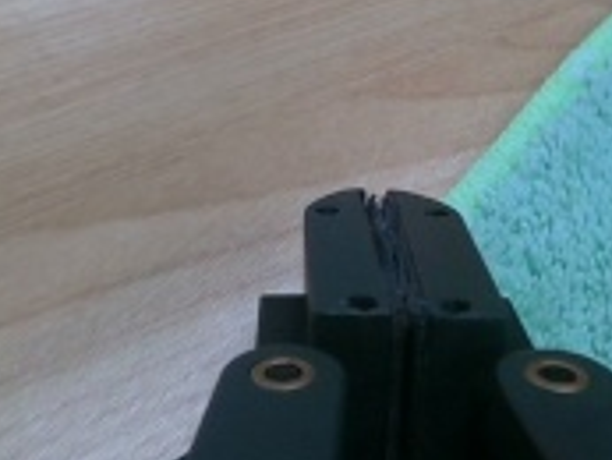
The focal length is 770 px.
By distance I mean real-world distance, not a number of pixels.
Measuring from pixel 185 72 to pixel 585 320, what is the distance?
7.8 cm

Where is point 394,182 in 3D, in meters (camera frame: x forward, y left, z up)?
(0.128, -0.015, 0.008)

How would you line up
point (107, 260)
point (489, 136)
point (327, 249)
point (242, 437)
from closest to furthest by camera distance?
point (242, 437)
point (327, 249)
point (107, 260)
point (489, 136)

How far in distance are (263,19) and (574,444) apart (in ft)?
0.333

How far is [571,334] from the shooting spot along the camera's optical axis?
10.6 centimetres

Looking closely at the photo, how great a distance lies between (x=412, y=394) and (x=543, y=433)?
1.8cm

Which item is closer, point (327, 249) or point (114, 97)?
point (327, 249)

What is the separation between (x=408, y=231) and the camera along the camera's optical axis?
0.314 ft

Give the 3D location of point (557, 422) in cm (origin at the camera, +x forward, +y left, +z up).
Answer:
(6.7, -2.2, -1.7)

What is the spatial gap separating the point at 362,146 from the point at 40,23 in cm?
5.9

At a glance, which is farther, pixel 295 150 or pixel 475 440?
pixel 295 150

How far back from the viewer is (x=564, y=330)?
0.353 feet

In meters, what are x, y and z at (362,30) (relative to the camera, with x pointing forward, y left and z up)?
(0.145, -0.011, 0.037)

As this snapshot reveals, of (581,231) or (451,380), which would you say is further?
(581,231)

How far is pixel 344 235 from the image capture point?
0.096 metres

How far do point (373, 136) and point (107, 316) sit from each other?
54 millimetres

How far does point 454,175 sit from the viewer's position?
131mm

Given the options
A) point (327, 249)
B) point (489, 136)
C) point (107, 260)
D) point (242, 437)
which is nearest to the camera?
point (242, 437)

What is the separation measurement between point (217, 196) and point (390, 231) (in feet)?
0.111

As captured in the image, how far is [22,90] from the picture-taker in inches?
4.99

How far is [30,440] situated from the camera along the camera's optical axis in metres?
0.099

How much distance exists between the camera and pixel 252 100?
133 millimetres

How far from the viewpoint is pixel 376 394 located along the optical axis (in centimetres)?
8.0
